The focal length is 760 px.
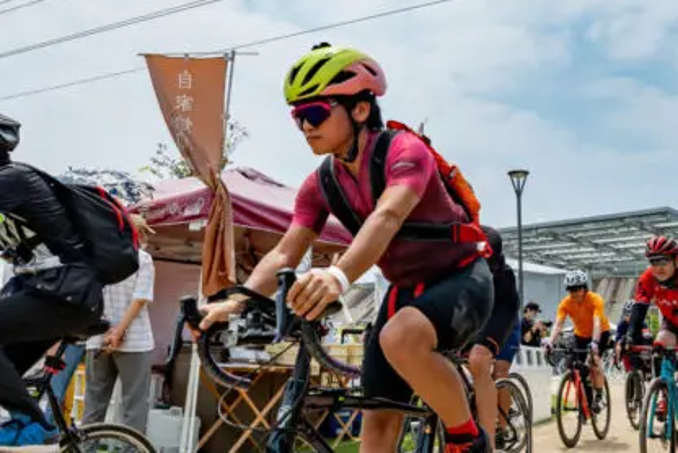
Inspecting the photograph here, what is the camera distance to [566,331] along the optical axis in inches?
432

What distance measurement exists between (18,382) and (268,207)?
5.44 m

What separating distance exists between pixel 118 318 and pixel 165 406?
2017 mm

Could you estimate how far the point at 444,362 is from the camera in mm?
2658

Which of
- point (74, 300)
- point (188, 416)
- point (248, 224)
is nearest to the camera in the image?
point (74, 300)

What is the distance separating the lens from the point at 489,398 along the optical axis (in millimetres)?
4910

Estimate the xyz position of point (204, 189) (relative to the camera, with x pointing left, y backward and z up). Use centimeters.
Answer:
(159, -947, 45)

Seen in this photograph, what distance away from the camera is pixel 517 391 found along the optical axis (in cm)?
753

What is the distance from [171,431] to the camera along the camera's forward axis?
25.0 ft

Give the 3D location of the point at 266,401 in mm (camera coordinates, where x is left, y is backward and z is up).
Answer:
(690, -7752, -1758)

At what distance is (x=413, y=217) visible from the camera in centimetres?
289

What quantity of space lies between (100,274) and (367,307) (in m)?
2.96

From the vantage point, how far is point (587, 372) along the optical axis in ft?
32.1

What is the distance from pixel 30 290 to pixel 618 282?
109 ft

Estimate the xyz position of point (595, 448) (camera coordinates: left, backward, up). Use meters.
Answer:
(-3.20, -9.12, -2.75)

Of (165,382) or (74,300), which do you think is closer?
(74,300)

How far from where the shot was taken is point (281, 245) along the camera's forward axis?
2.89m

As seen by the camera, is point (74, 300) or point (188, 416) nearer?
point (74, 300)

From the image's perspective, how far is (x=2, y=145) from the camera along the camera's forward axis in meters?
4.55

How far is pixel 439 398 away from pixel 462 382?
22cm

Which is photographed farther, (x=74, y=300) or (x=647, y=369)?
(x=647, y=369)

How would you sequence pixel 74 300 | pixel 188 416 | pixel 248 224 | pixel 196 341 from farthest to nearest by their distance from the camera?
1. pixel 248 224
2. pixel 188 416
3. pixel 74 300
4. pixel 196 341

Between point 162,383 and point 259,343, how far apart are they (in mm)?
7639
